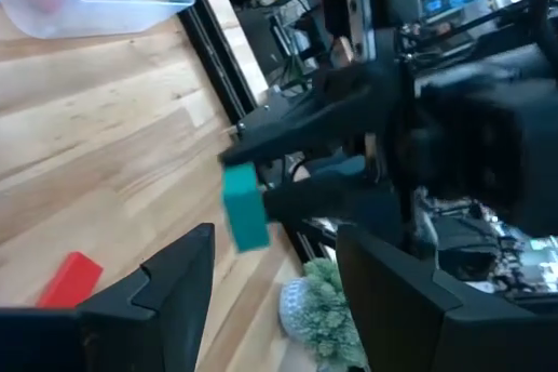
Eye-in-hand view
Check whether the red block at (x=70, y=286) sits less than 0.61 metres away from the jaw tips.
Yes.
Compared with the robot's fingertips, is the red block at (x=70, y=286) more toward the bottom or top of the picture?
Bottom.
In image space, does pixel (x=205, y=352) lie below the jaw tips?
Yes.
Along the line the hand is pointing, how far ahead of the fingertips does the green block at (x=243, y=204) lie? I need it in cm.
Approximately 3.0 centimetres.
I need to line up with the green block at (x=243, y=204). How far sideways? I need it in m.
0.013 metres left.
